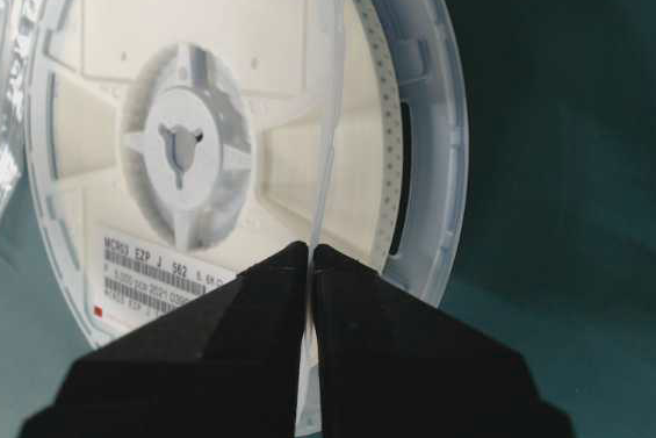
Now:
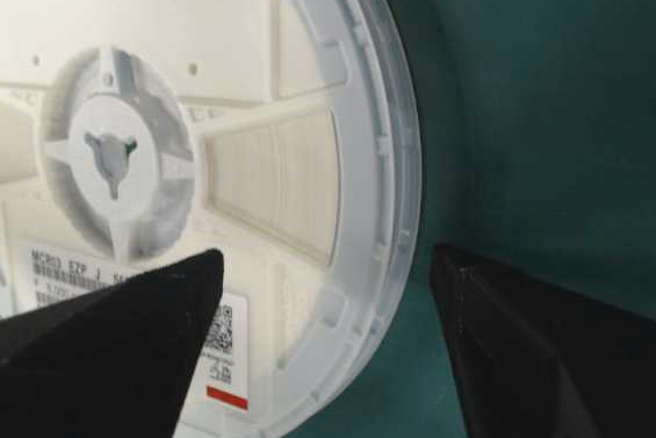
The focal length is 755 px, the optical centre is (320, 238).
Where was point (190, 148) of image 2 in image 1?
[249, 140]
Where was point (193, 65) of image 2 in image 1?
[254, 60]
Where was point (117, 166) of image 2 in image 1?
[184, 157]
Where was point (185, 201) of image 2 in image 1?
[241, 192]
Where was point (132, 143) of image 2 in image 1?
[199, 135]
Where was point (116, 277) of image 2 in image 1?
[175, 265]
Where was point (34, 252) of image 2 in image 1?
[106, 239]
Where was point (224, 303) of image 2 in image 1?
hidden
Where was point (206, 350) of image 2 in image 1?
hidden
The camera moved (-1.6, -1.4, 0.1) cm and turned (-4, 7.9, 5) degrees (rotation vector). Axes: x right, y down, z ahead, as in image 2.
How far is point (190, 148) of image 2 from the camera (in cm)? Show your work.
Match in image 1: (249, 140)
Lens distortion: small
Without the rotation = (249, 140) rotated by (4, -7.9, -5) degrees = (130, 94)
Parallax in x = 130 - 190 = -60 px
Pixels from centre = 130 - 320 = -190 px
Depth = (focal length · move right - pixels from centre · move ahead) / parallax = (755 · (-1.6) - (-190) · 0.1) / (-60) = (-1208 - (-19)) / (-60) = -1189 / (-60) = 19.8 cm
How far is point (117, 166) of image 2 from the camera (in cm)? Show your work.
Match in image 1: (184, 157)
Lens distortion: small
Without the rotation = (184, 157) rotated by (4, -7.9, -5) degrees = (62, 117)
Parallax in x = 62 - 117 = -55 px
Pixels from centre = 62 - 320 = -258 px
Depth = (focal length · move right - pixels from centre · move ahead) / parallax = (755 · (-1.6) - (-258) · 0.1) / (-55) = (-1208 - (-25.8)) / (-55) = -1182.2 / (-55) = 21.5 cm
